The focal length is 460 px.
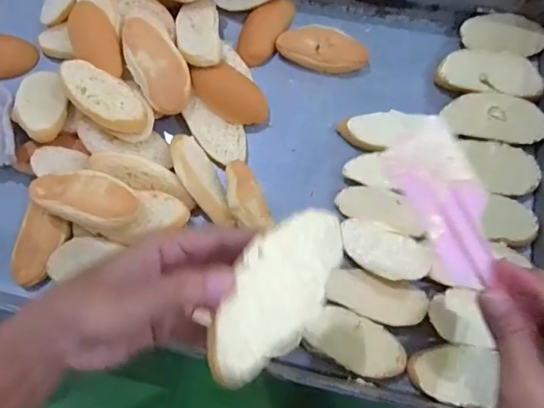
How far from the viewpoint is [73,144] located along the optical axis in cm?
42.1

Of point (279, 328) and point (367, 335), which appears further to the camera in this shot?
point (367, 335)

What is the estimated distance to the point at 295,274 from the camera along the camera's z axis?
24.8 cm

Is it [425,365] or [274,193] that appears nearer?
[425,365]

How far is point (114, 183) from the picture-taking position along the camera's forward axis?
370 millimetres

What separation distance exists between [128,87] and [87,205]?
4.47 inches

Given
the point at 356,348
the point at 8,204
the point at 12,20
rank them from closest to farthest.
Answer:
the point at 356,348 < the point at 8,204 < the point at 12,20

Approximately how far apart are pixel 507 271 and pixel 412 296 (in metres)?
0.130

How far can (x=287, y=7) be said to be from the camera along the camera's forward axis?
1.526 ft

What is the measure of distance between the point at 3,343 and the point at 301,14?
1.273ft

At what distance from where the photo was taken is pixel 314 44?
443 millimetres

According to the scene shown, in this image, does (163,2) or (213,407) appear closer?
(213,407)

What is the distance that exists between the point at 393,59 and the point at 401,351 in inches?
10.77

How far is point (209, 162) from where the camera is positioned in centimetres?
41.5

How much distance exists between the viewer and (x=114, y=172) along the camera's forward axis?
39.0 centimetres

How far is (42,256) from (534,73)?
47.2 cm

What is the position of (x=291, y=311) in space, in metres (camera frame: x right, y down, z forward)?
(0.010, 0.056, 0.246)

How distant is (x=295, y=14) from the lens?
18.33 inches

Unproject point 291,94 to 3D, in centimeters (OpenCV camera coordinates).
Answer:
(1.8, -10.8, 45.0)

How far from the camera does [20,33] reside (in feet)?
1.655

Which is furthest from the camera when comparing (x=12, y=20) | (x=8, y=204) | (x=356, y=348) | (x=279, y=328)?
(x=12, y=20)

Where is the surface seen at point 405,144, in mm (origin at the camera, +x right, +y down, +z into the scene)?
(63, -29, 223)

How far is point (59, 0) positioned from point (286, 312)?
40.7 cm
